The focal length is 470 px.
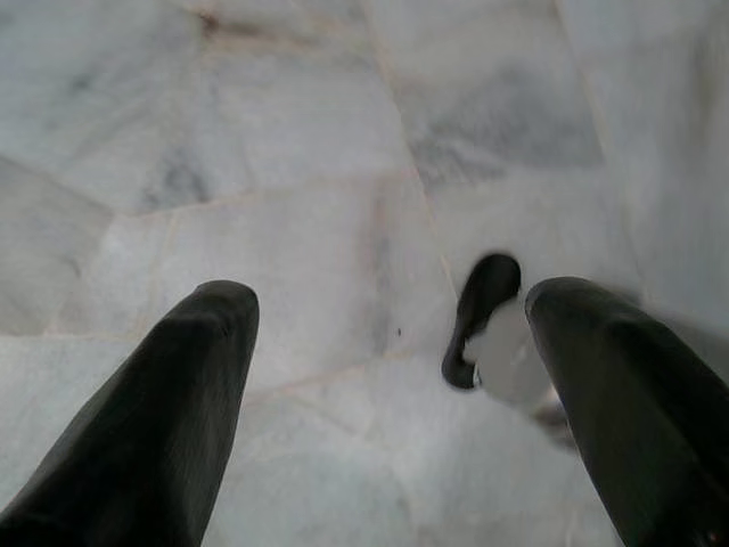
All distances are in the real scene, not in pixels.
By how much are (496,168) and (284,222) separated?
0.987ft

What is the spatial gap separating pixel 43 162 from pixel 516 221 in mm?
680

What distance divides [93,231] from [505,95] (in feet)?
2.003

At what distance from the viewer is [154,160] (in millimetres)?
656

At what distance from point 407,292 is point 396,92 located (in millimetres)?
274

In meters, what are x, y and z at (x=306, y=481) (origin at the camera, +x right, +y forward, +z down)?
(-0.087, 0.656, 0.297)

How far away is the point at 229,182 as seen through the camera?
0.650m

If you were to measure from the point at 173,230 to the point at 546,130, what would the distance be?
535 mm

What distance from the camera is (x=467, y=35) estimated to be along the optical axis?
0.628 m

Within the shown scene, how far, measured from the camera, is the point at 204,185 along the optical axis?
2.139ft

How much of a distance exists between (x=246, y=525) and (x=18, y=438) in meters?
0.363

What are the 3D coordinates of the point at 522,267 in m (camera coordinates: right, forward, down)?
(0.210, 0.631, -0.007)

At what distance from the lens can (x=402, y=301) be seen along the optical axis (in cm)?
64.2

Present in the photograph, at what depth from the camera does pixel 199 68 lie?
649 millimetres

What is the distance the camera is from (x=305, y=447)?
2.148ft

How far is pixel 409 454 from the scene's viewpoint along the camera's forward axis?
64.7 cm

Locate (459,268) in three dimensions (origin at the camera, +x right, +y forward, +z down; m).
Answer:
(0.125, 0.636, -0.006)

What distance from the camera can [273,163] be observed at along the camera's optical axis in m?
0.646
